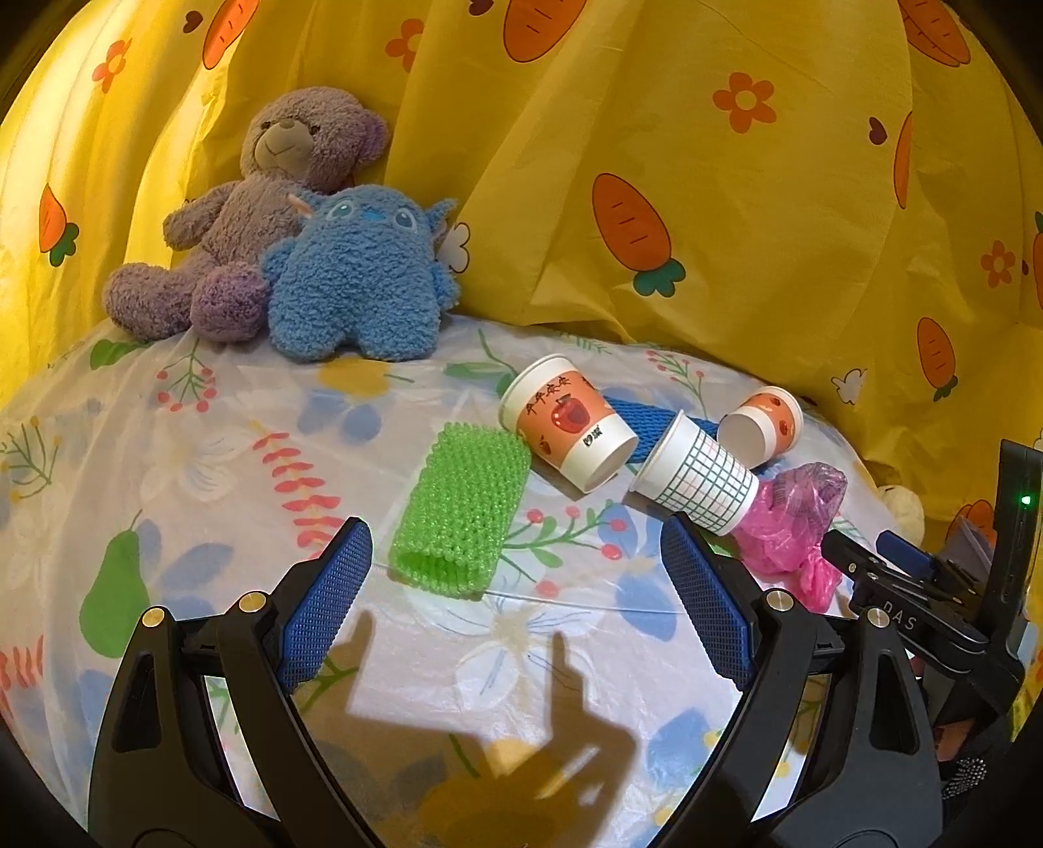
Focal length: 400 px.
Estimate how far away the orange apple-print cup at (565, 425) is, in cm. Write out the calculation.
True size ~ 5.9 cm
Endpoints: (536, 454), (599, 392)
Size in pixels = sqrt((599 - 536)**2 + (454 - 392)**2) = 88 px
Depth = focal length * true size / size in pixels = 400 * 5.9 / 88 = 26.8 cm
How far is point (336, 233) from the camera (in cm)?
31.1
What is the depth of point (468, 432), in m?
0.26
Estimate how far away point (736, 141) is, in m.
0.32
